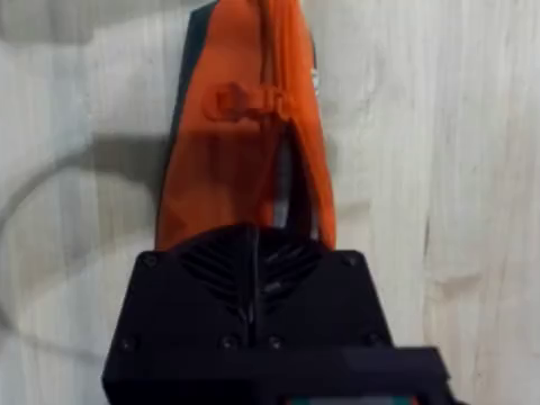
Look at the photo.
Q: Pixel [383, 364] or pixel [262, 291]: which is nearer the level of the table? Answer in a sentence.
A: It's pixel [262, 291].
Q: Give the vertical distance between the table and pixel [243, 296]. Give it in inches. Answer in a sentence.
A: Its height is 6.0 in.
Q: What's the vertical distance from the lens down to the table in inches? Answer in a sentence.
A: The camera is at 10.6 in.
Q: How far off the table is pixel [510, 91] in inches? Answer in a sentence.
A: Its height is 0.0 in.
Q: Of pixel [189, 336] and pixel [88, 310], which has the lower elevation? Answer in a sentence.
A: It's pixel [88, 310].
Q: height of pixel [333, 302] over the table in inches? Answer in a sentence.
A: Its height is 6.5 in.
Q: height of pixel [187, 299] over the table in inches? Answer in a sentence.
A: It's 6.2 in up.
